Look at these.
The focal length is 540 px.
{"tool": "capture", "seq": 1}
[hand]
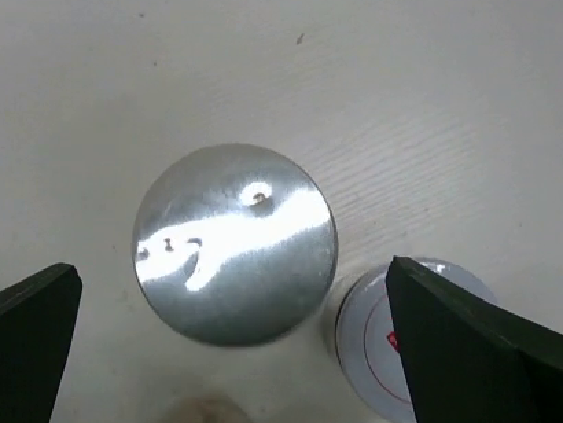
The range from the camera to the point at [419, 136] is 30.6 centimeters.
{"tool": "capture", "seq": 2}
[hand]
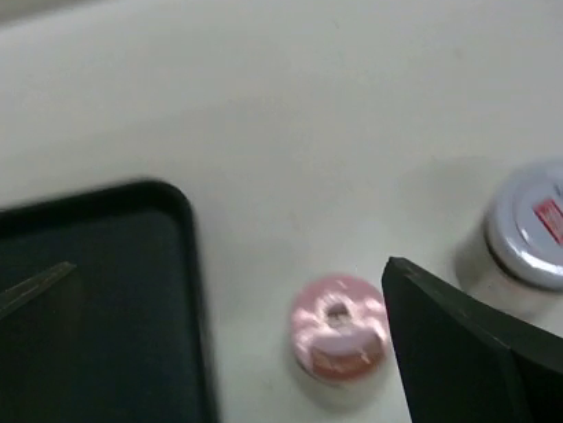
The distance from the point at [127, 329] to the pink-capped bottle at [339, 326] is 17.7 centimeters.
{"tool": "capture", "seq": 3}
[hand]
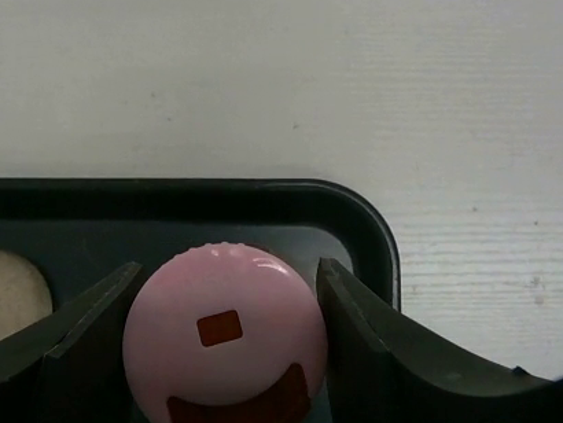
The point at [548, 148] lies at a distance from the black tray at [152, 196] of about 18.9 centimeters.
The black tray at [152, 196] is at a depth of 24.5 centimeters.
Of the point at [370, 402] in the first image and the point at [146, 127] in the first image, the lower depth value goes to the point at [370, 402] in the first image.
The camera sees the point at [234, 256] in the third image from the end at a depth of 14.8 centimeters.
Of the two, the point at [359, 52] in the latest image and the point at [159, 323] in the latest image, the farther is the point at [359, 52] in the latest image.
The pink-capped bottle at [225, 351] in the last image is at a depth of 11.7 centimeters.
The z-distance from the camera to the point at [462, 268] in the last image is 25.2 centimeters.
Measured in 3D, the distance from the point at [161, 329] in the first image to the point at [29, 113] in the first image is 14.9 centimeters.
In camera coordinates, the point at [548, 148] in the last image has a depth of 26.3 centimeters.
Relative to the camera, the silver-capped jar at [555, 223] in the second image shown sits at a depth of 25.8 centimeters.
